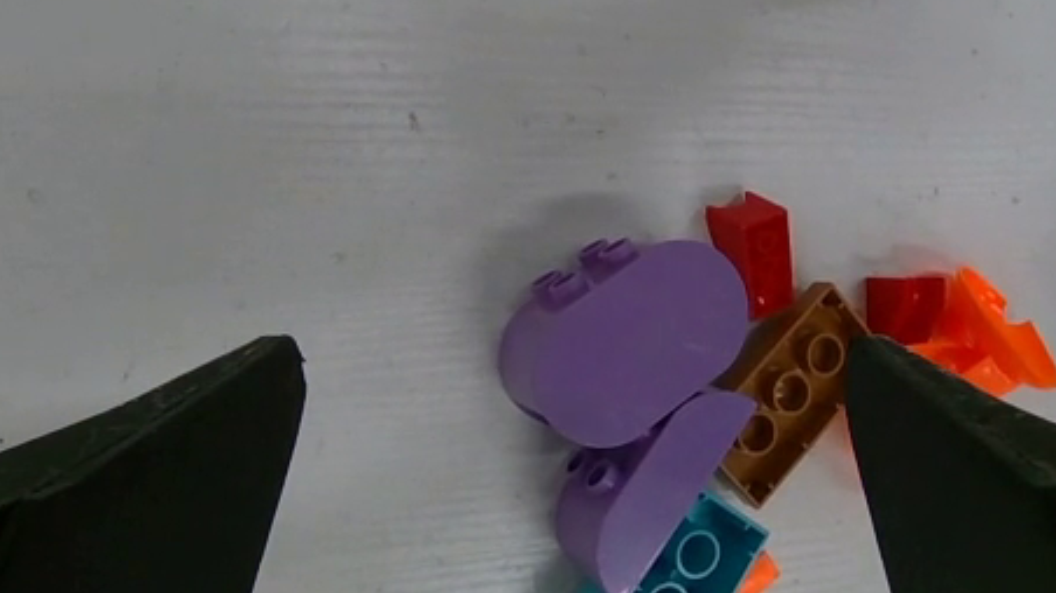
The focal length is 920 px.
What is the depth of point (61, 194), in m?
0.21
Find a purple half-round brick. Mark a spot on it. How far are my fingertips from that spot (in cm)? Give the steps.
Where the fingertips would meet: pixel (566, 355), depth ≈ 14.9 cm
Purple half-round brick: pixel (624, 500), depth ≈ 22.9 cm
Forward = object depth - fingertip depth = 22.9 - 14.9 = 8.0 cm
Right of the fingertips ≈ 1.1 cm
Down from the fingertips ≈ 4.5 cm
Distance = sqrt(forward^2 + right^2 + down^2) = sqrt(8.0^2 + 1.1^2 + 4.5^2) = 9.2 cm
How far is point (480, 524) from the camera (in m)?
0.25
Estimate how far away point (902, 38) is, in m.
0.30
